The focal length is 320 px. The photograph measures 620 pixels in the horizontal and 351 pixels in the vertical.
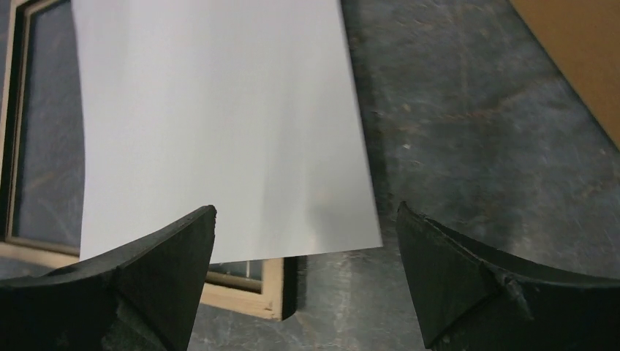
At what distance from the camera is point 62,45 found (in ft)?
1.278

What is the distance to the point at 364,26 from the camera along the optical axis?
0.686 ft

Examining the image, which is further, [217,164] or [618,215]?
[217,164]

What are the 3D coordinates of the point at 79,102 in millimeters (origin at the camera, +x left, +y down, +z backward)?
(265, -87, -363)

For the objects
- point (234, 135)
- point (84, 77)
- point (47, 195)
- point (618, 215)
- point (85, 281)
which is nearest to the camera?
point (85, 281)

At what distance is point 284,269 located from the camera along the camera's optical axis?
20.4 centimetres

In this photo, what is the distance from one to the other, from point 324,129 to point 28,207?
1.387ft

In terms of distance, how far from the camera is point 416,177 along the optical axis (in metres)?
0.188

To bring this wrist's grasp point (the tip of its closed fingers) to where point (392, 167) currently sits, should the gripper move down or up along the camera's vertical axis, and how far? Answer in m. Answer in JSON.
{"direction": "up", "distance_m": 0.023}

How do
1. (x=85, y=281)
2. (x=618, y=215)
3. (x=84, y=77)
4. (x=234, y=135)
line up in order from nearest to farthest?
(x=85, y=281) → (x=618, y=215) → (x=234, y=135) → (x=84, y=77)

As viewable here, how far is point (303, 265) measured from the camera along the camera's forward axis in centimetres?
21.7

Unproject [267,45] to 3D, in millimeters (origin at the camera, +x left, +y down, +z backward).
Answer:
(29, -93, -224)

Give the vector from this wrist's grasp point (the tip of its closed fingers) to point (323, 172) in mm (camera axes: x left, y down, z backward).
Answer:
(-11, -19, -48)

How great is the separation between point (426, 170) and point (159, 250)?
0.487 ft

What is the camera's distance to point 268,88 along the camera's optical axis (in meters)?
0.221

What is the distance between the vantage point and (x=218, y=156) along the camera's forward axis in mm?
239

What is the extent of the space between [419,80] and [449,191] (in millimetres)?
69

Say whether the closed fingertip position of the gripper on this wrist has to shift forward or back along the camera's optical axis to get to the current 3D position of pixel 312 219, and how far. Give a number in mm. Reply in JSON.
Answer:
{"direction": "forward", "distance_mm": 47}

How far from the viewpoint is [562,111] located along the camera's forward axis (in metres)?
0.157

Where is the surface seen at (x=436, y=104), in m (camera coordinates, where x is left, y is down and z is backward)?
(-0.075, -0.043, -0.185)

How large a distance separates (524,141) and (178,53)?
262 mm

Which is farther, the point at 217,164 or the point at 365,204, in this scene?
the point at 217,164

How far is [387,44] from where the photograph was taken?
0.660ft

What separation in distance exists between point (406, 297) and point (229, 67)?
201mm

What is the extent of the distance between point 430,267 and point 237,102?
17.9 cm

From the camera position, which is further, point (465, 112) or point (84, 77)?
point (84, 77)

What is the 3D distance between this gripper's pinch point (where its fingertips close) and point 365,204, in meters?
0.049
